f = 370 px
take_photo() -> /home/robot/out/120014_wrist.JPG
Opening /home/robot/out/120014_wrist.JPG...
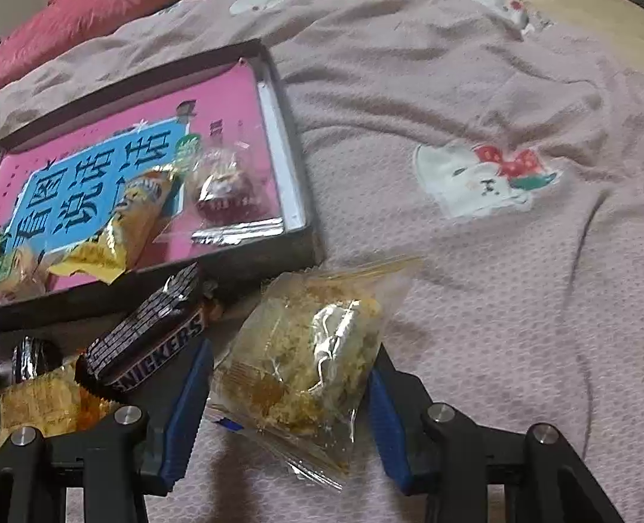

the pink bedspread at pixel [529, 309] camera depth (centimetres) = 14
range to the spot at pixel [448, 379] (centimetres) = 13
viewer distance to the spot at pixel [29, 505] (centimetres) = 4
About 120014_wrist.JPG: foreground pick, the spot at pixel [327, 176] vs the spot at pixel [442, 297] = spot at pixel [442, 297]
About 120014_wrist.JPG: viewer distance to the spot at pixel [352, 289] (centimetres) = 12
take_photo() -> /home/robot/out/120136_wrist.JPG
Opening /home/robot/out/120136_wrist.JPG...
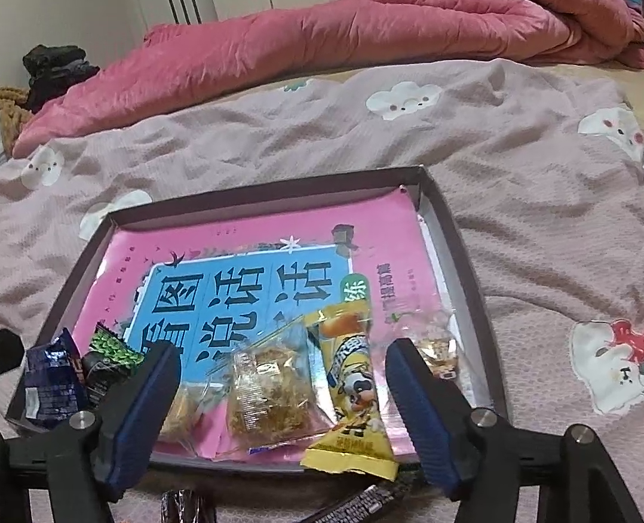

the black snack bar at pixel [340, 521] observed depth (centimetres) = 13
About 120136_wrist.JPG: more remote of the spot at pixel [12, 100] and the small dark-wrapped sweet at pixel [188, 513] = spot at pixel [12, 100]
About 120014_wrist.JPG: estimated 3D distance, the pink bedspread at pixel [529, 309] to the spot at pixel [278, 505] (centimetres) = 12
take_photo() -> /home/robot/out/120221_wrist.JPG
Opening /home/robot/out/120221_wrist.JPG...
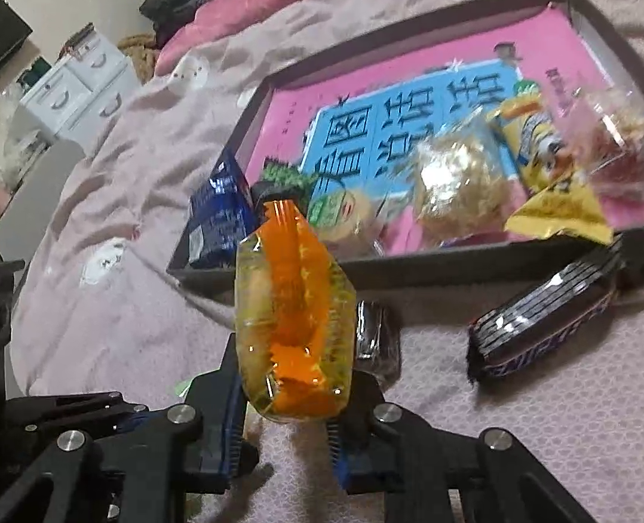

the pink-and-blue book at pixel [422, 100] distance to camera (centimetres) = 23
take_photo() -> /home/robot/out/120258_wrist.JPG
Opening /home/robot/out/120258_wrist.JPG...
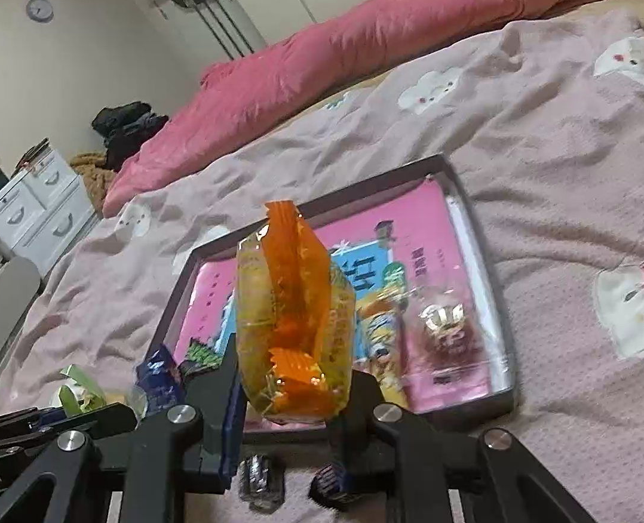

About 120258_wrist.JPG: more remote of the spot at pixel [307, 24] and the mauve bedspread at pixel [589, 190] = spot at pixel [307, 24]
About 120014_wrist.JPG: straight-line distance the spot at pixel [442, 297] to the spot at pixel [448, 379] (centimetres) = 4
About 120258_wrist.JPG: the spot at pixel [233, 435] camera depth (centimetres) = 8
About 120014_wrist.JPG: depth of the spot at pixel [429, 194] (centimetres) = 19
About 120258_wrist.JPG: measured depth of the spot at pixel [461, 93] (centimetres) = 38
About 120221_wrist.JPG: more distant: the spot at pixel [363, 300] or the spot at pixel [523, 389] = spot at pixel [363, 300]
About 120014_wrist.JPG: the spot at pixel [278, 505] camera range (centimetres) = 11
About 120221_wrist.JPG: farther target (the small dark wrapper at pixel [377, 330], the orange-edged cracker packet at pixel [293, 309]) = small dark wrapper
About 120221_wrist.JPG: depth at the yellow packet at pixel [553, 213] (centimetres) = 11
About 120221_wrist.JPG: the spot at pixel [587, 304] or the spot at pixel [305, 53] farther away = spot at pixel [305, 53]
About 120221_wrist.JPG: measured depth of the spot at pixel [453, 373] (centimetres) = 14
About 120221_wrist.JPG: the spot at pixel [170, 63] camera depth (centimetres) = 64
